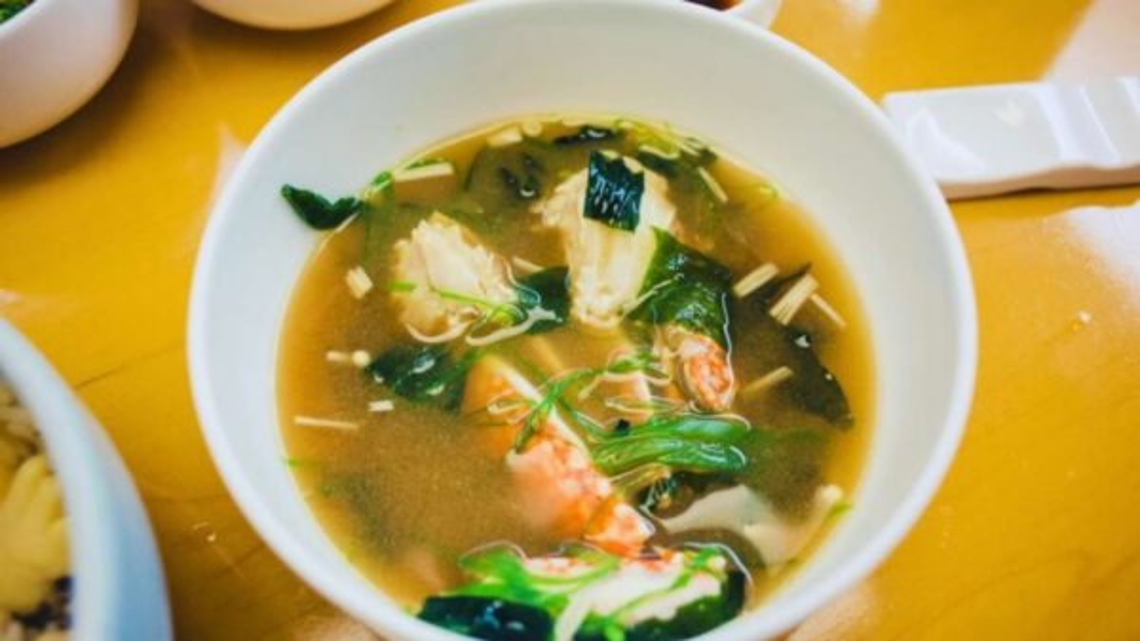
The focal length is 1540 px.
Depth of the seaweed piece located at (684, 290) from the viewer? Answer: The depth is 24.1 cm.
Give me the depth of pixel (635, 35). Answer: Estimated at 23.9 cm.
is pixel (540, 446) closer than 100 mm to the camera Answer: No
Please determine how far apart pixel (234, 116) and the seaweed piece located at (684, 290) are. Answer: approx 9.3 cm
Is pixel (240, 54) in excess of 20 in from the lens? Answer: No
